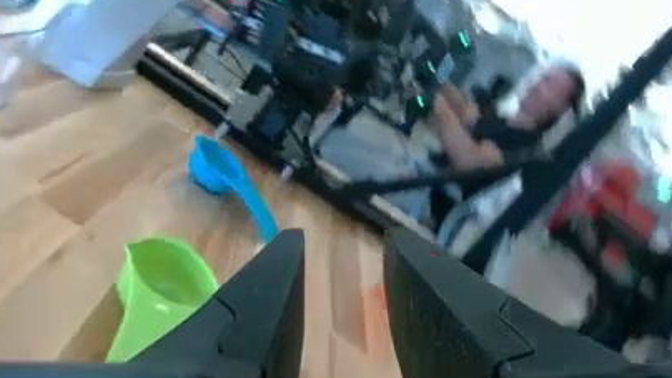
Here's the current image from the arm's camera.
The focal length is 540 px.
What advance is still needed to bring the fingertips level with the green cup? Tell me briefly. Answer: 23.8 cm in the pointing direction.
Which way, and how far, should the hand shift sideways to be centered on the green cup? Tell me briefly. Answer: I'd say 10.8 cm to the left.
